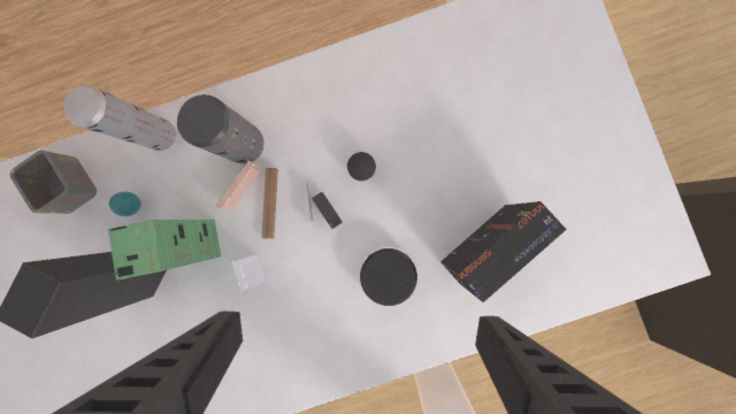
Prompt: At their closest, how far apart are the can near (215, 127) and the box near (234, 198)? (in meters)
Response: 0.006 meters

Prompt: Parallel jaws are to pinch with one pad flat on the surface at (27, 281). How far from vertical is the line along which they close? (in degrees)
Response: 0 degrees

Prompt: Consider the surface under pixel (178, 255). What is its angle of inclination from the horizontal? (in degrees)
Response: 90 degrees

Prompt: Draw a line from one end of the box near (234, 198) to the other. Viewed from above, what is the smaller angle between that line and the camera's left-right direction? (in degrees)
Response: 54 degrees

